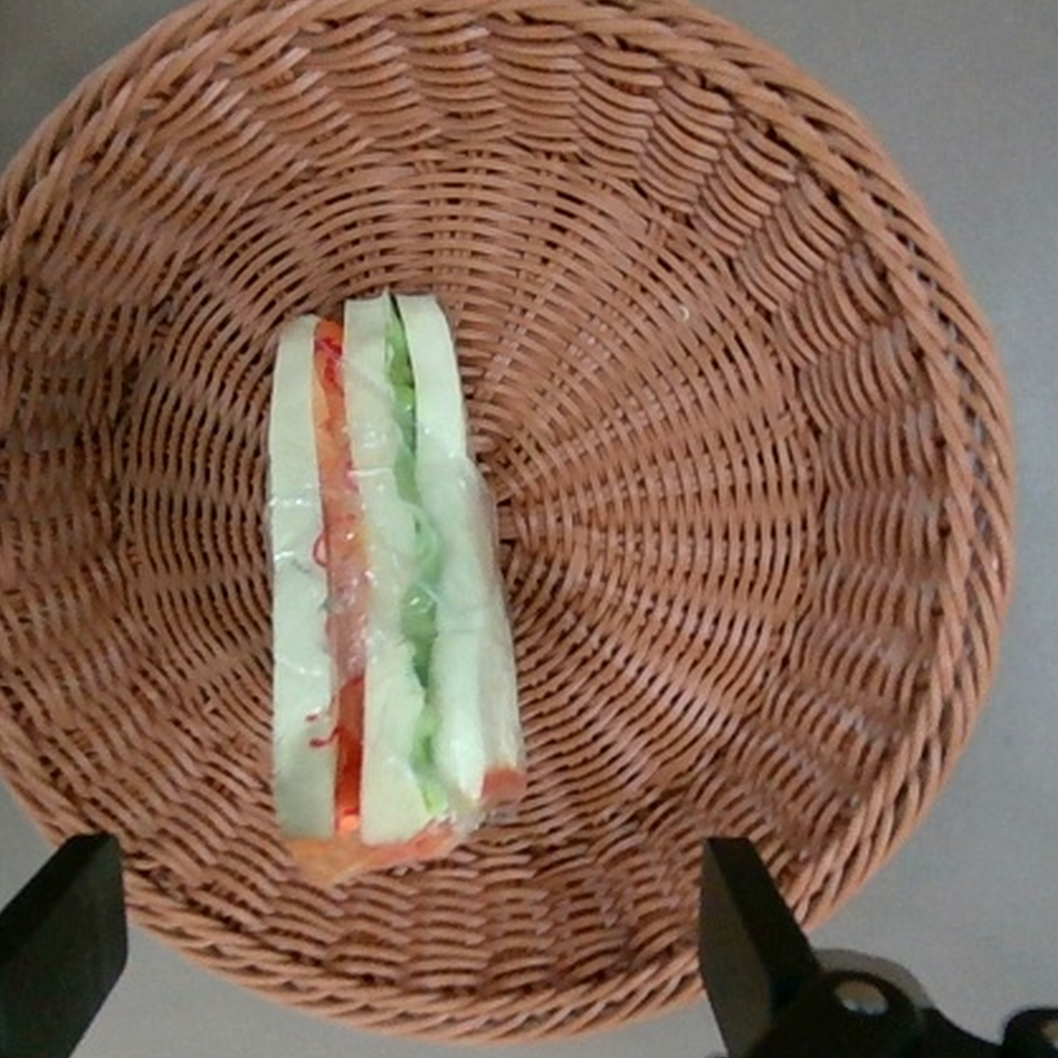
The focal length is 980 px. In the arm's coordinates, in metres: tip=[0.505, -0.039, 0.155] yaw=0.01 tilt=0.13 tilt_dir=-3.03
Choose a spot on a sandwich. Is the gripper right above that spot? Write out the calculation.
Sandwich: at (383, 588)
Where the gripper would land: (452, 768)
Offset right in the picture ≈ -0.019 m
Offset up in the picture ≈ 0.031 m
Picture right, in the arm's axes = (cos(yaw), sin(yaw)) = (cos(0.01), sin(0.01)) = (1.000, 0.010)
Picture up, in the arm's axes = (-sin(yaw), cos(yaw)) = (-0.010, 1.000)
Move = offset right × picture right + offset up × picture up = -0.019 × (1.000, 0.010) + 0.031 × (-0.010, 1.000) = (-0.019, 0.031) m
Target = tip + move = (0.505, -0.039) + (-0.019, 0.031) = (0.486, -0.008) m
Length of the move = √((-0.019)² + 0.031²) = 0.036 m
Lined up (within 0.02 m)? 0.036 ≥ 0.02, so no
